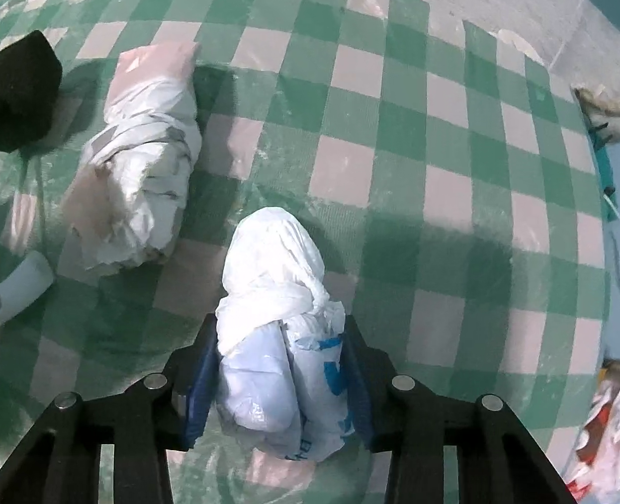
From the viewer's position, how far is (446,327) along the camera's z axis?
142 mm

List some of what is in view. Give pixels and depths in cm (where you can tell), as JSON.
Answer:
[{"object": "black rolled cloth", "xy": [18, 94]}, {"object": "knotted white bag", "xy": [277, 323], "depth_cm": 9.2}, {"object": "checked worktop", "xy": [443, 172], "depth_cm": 16.0}]

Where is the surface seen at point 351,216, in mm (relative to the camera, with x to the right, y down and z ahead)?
(20, -17, 149)

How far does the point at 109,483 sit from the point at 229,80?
0.229m

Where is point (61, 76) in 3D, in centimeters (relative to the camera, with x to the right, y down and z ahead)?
(-15.1, -11.0, 12.2)

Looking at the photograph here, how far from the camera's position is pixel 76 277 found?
122 millimetres

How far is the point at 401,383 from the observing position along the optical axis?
77 millimetres

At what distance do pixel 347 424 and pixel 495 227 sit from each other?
0.134 meters

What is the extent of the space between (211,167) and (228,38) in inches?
3.62

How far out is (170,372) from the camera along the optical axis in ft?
0.252

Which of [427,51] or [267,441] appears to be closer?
[267,441]

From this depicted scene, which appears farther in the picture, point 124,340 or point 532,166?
point 532,166

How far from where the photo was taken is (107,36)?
144mm

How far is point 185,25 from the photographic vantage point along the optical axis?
0.500 ft

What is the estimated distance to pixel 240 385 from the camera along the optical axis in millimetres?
81

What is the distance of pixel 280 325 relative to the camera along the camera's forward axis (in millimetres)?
92

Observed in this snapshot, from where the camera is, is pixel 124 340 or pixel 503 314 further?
pixel 503 314

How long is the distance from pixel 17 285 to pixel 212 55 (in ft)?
0.564
